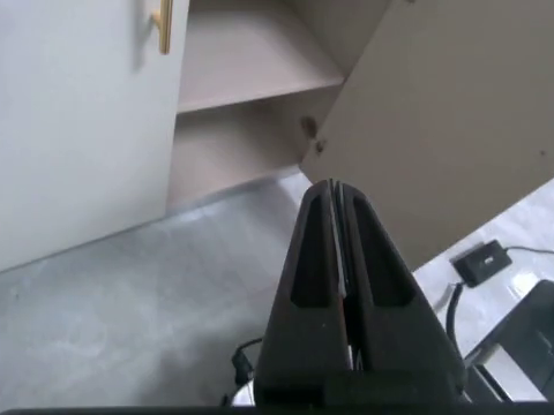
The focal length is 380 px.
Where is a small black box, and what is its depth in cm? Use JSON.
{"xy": [481, 259], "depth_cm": 122.1}
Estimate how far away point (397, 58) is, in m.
0.667
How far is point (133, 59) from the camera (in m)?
0.417
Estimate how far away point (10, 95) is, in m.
0.372
